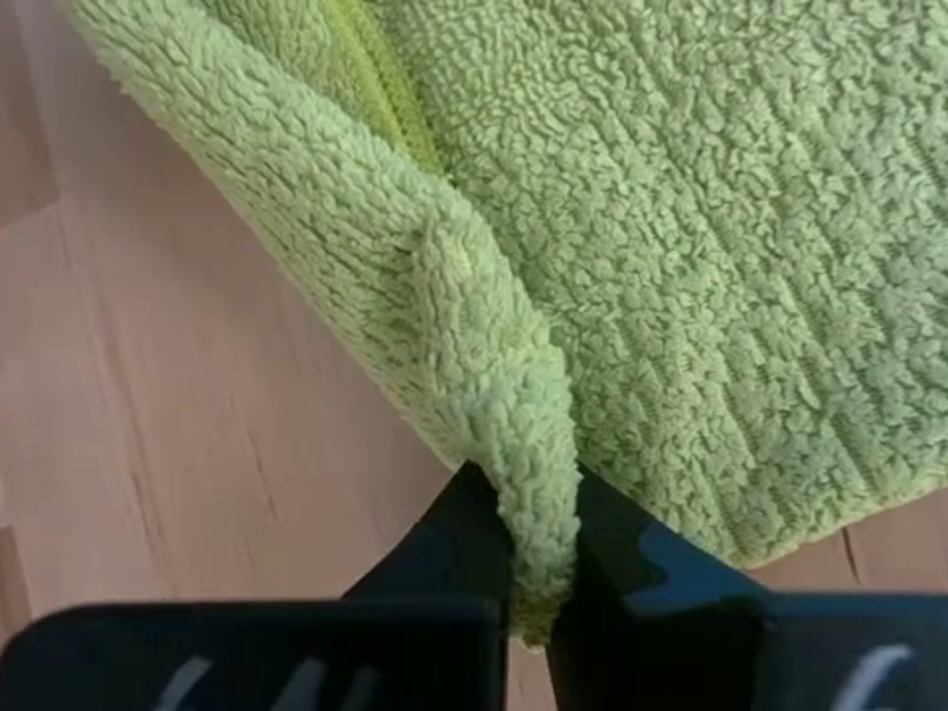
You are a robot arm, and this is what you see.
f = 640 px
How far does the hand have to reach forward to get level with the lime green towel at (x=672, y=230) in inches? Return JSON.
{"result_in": 0.6}
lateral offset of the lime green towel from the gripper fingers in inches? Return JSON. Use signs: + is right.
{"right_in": 1.1}
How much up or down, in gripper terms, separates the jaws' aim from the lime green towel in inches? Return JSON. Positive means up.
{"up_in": 1.5}
